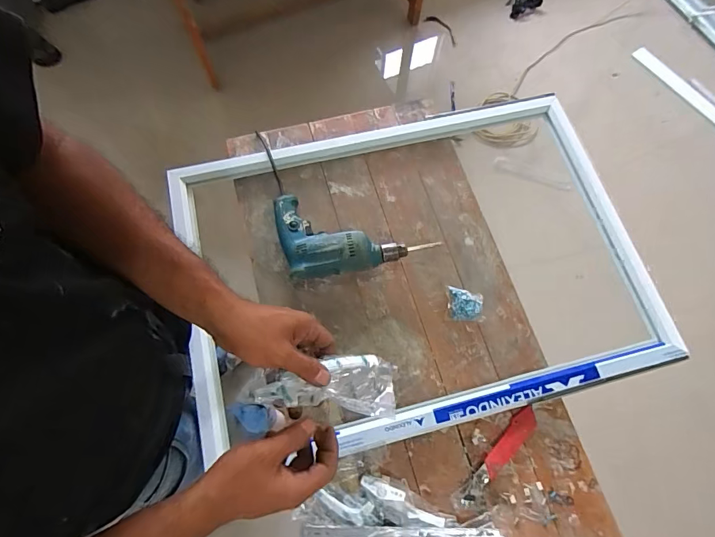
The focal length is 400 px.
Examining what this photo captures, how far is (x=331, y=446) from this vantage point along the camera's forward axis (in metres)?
0.429

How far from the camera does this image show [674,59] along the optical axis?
5.745ft

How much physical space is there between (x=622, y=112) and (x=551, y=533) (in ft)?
5.705

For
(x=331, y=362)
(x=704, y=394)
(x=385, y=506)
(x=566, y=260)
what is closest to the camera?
(x=331, y=362)

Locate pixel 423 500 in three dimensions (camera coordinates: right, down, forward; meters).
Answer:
(0.105, 0.369, 0.641)

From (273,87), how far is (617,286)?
186.8cm

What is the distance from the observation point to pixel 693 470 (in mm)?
1648

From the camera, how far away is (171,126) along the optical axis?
85.87 inches

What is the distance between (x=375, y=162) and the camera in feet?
2.743

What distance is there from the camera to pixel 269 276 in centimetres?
75.3

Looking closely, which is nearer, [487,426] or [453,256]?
[487,426]

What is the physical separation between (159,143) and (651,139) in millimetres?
2365

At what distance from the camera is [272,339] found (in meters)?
0.399

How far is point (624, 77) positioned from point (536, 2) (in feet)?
1.662

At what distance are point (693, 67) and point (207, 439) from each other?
91.22 inches

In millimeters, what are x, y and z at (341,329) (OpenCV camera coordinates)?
(-29, 111, 735)

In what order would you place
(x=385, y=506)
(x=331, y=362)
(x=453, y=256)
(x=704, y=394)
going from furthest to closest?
(x=704, y=394)
(x=453, y=256)
(x=385, y=506)
(x=331, y=362)

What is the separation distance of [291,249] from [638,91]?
1830 mm

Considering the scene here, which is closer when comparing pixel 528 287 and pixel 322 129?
pixel 322 129

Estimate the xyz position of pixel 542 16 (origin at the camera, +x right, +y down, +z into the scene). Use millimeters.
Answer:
(824, -1119, 1793)

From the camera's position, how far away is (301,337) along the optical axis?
43.1 centimetres

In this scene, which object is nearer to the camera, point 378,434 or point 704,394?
point 378,434

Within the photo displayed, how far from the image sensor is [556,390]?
66.9cm
